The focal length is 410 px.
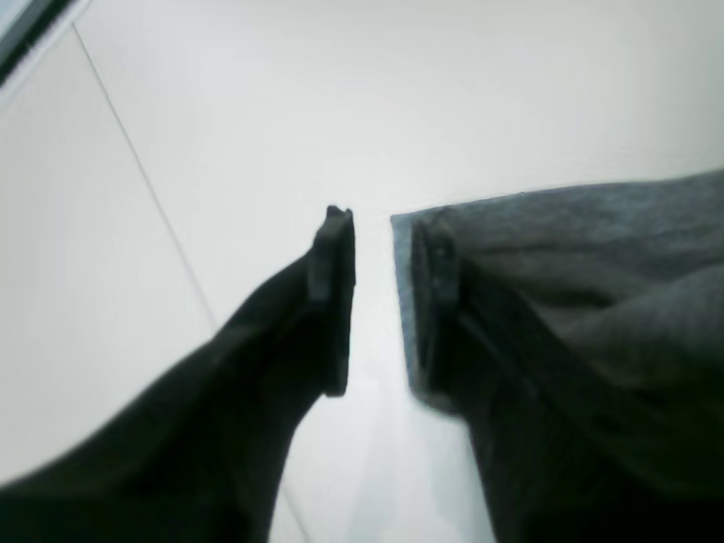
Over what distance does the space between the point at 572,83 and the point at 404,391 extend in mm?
153

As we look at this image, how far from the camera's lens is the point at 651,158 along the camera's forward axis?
15.3cm

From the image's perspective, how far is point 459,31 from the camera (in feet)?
0.655

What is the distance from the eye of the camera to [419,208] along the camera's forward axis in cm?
19.3

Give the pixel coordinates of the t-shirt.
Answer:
(651, 249)

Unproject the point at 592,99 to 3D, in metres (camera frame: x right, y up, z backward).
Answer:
(0.098, 0.073, -0.168)

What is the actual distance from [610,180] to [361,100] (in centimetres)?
12.7

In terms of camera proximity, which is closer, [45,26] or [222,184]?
[222,184]

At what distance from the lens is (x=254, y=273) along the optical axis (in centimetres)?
22.7

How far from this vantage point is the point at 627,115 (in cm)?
16.0

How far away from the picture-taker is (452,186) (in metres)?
0.187

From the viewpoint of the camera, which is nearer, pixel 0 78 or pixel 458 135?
pixel 458 135

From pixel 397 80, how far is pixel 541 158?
86 millimetres

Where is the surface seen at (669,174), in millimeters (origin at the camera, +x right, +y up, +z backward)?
(118, 37, -149)

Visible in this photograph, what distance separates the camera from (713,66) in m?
0.150

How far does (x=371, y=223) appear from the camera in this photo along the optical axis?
202 millimetres

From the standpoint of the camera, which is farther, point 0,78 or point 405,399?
point 0,78

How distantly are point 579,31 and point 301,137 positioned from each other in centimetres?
14.4
